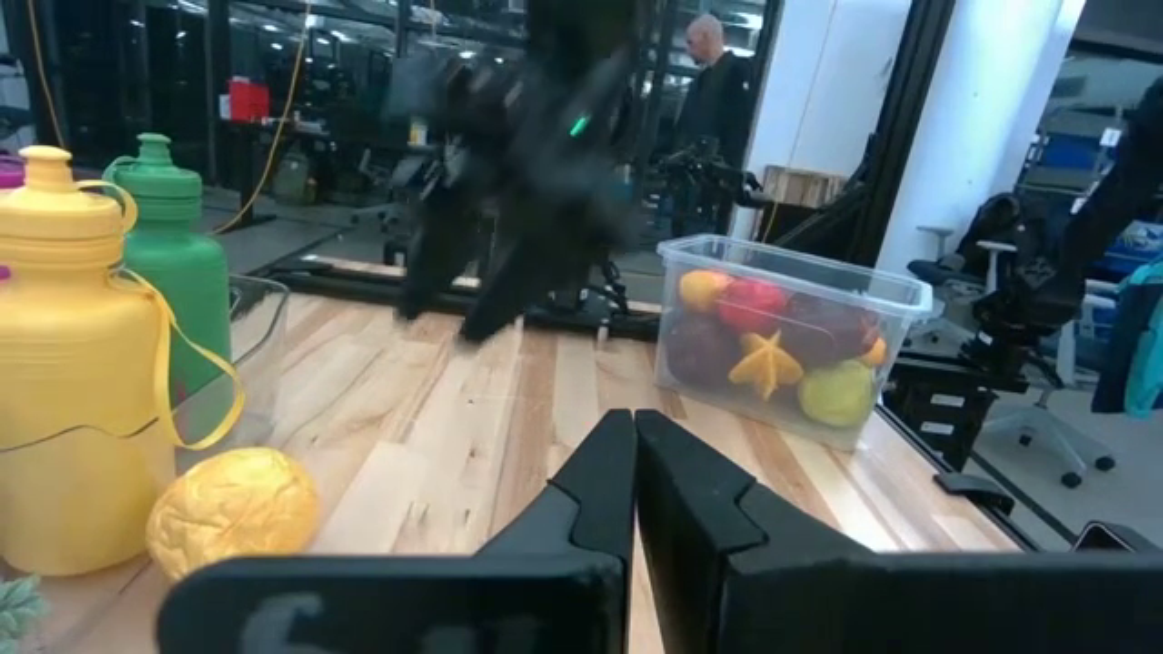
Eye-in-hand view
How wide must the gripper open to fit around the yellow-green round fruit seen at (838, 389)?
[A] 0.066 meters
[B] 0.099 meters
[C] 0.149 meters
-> [A]
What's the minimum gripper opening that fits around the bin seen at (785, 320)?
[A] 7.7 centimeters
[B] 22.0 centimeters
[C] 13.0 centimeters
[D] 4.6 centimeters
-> [B]
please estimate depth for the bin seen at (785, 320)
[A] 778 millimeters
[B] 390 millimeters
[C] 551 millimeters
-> [C]
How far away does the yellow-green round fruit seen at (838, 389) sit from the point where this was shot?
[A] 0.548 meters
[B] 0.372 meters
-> [A]
